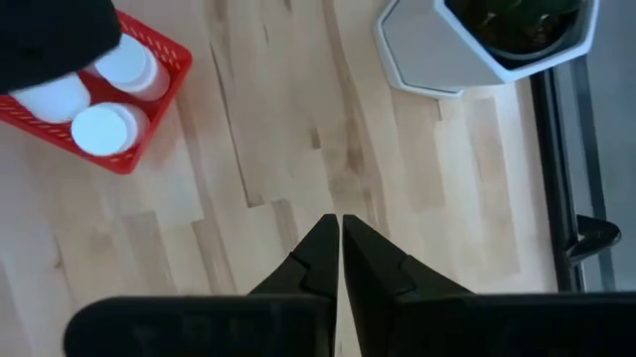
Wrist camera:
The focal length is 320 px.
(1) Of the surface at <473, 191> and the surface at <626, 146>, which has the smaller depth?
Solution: the surface at <473, 191>
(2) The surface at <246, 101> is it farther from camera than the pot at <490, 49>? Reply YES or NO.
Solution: YES
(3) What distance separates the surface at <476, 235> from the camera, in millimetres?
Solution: 389 mm
